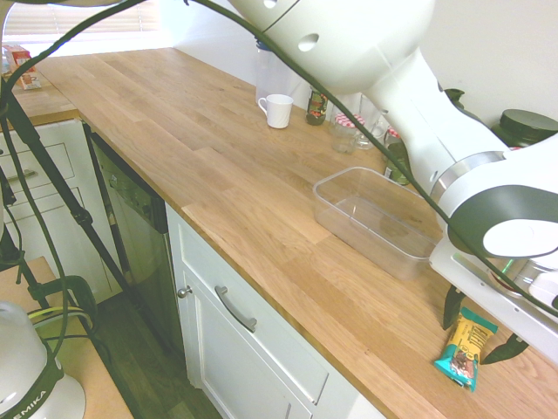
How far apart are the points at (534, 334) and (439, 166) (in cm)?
23.8
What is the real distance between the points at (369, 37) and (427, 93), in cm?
17.4
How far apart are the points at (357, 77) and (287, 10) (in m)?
0.060
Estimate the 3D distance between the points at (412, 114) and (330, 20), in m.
0.199
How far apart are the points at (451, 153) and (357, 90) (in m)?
0.158
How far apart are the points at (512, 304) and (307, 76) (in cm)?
37.4
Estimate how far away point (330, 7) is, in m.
0.182
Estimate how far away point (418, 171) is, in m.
0.377
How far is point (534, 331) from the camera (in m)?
0.391
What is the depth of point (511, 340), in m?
0.428
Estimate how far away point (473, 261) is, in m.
0.431
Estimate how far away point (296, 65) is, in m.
0.225
